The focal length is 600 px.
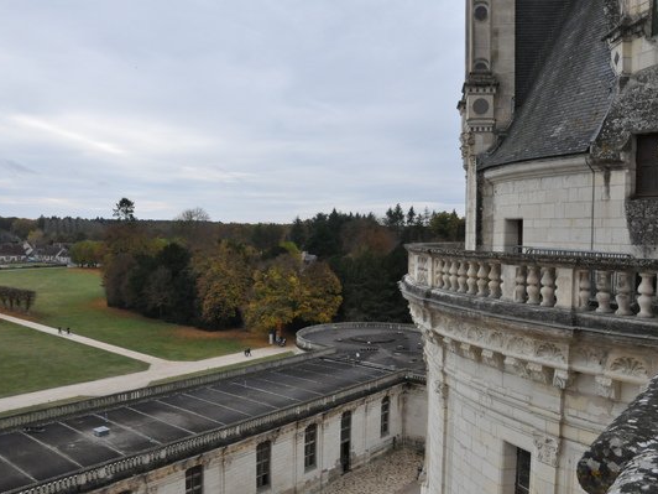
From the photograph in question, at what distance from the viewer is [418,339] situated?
44.8m

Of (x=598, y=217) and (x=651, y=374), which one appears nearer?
(x=651, y=374)

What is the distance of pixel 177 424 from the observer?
991 inches

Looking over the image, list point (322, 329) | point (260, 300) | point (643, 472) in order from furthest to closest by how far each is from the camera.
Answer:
point (260, 300) → point (322, 329) → point (643, 472)

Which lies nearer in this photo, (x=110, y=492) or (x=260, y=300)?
(x=110, y=492)

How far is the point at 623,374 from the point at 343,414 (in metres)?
24.2

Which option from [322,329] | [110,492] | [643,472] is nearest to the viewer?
[643,472]

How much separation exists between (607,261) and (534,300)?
1.15 m

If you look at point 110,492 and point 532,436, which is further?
point 110,492

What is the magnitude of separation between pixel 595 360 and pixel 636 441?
17.4 ft

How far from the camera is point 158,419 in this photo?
25.8 metres

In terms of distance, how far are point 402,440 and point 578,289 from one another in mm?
29270

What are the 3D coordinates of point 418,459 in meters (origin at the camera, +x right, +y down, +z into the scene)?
(4.91, 11.65, 32.60)

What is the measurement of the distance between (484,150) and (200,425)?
56.5 feet

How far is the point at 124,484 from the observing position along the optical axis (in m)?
19.8

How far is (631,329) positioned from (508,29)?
9.96m

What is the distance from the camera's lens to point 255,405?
28273 millimetres

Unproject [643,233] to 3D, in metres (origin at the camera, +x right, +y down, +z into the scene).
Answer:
(5.00, -0.22, 9.39)

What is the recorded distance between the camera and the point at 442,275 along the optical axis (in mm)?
10161

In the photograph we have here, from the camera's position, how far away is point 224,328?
66.5 meters

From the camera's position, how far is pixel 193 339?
60705mm

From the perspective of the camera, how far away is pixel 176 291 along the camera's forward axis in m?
69.1

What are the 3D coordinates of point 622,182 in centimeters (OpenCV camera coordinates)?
(482, -105, 970)
